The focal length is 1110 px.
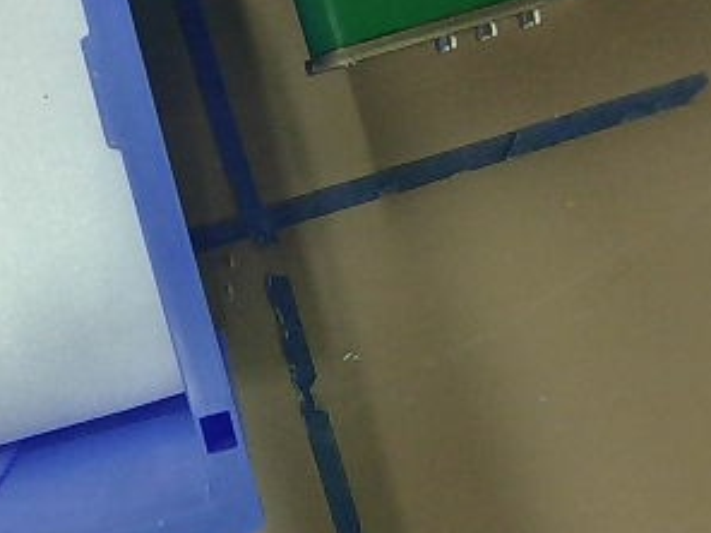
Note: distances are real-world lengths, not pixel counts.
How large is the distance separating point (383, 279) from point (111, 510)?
0.529ft

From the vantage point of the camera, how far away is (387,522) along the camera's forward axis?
446 millimetres

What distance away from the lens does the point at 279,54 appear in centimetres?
42.0

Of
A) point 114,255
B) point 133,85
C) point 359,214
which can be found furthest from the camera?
point 359,214

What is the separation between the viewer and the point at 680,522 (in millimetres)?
462

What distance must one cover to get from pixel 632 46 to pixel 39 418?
26.3 cm

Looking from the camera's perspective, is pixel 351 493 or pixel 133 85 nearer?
pixel 133 85

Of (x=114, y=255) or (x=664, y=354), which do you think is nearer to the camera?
(x=114, y=255)

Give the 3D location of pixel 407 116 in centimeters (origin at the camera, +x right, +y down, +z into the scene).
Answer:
(1.9, -5.8, 42.9)

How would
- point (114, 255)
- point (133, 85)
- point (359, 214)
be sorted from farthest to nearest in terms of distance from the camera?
1. point (359, 214)
2. point (114, 255)
3. point (133, 85)

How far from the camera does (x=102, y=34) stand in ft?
0.93

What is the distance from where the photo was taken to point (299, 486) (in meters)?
0.44

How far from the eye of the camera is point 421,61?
428 millimetres

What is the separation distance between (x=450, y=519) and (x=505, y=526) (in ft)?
0.07

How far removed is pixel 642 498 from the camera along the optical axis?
1.504 ft

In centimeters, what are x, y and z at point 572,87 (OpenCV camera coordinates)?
(8.3, -6.9, 43.7)

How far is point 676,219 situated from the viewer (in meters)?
0.45

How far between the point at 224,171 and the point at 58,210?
0.07 metres

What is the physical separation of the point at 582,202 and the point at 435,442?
11.0 cm

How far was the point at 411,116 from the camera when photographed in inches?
16.92

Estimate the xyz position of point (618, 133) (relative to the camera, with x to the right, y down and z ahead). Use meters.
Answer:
(0.101, -0.052, 0.441)

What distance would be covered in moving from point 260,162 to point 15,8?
0.351 feet

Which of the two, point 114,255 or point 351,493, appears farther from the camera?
point 351,493
